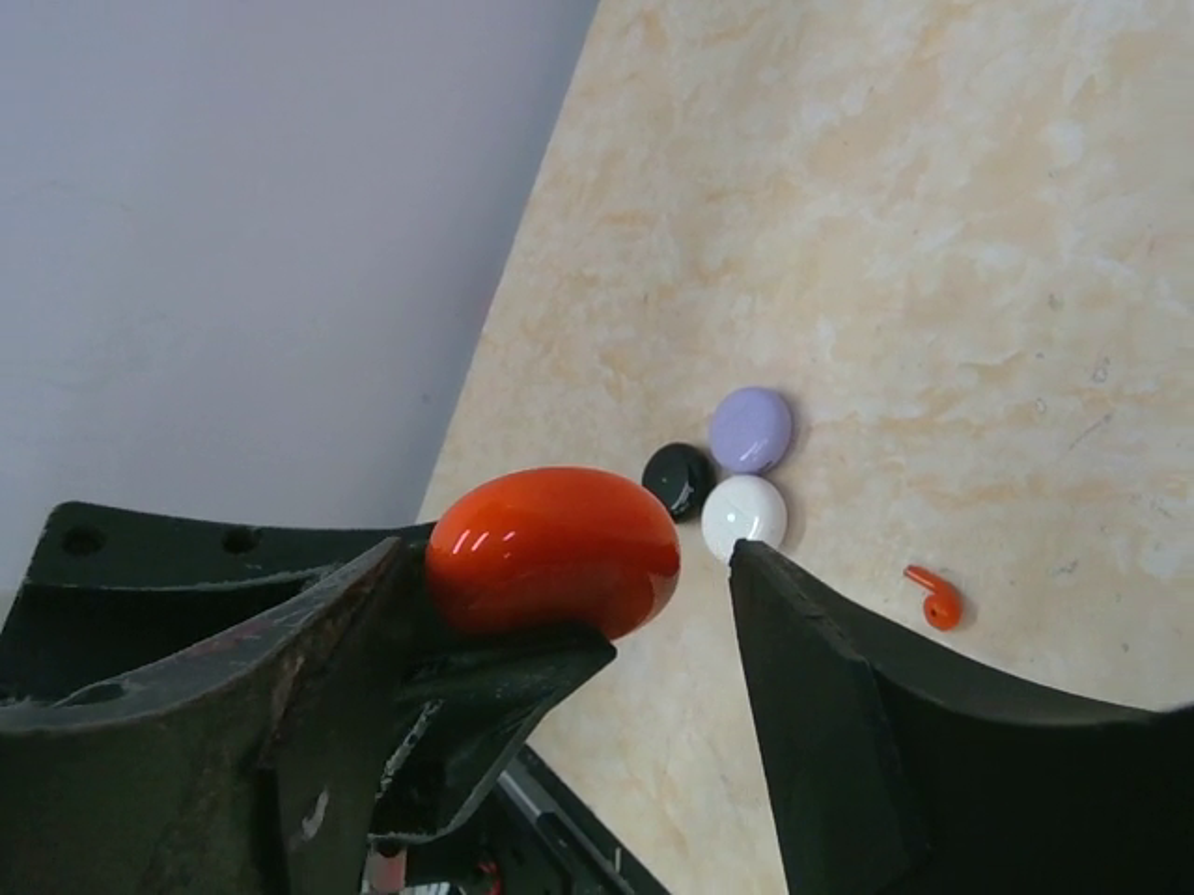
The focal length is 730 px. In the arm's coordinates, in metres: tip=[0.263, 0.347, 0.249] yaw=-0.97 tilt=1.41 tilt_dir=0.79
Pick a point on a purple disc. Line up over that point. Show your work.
Purple disc: at (752, 420)
Going straight down, the gripper lands at: (1009, 673)
Gap right in the picture ~ -0.089 m
Gap up in the picture ~ 0.140 m
Picture right, in the arm's axes = (cos(yaw), sin(yaw)) = (cos(-0.97), sin(-0.97)) = (0.565, -0.825)
Picture up, in the arm's axes = (-sin(yaw), cos(yaw)) = (0.825, 0.565)
Move = gap right * picture right + gap up * picture up = -0.089 * (0.565, -0.825) + 0.140 * (0.825, 0.565) = (0.065, 0.153) m
Target = tip + move = (0.263, 0.347) + (0.065, 0.153) = (0.328, 0.500) m
Length of the move = sqrt(0.065**2 + 0.153**2) = 0.166 m
Lined up before moving (within 0.02 m)? 0.166 >= 0.02, so no
